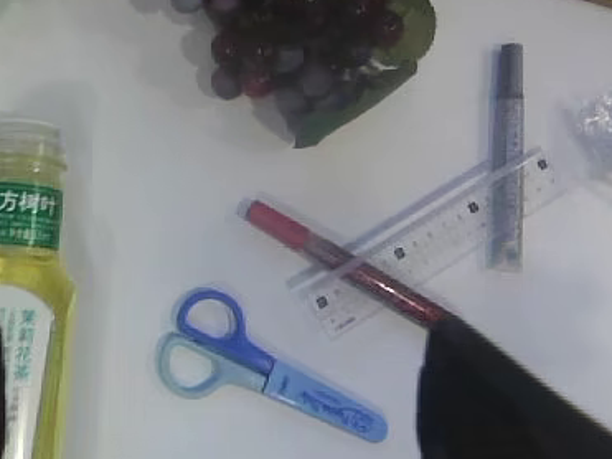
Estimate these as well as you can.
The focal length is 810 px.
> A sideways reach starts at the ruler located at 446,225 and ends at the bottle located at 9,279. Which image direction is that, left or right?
left
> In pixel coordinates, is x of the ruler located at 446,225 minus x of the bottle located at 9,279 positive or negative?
positive
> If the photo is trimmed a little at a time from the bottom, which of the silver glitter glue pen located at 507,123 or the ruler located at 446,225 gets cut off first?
the ruler
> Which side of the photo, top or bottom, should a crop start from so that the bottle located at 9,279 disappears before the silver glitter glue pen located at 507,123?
bottom
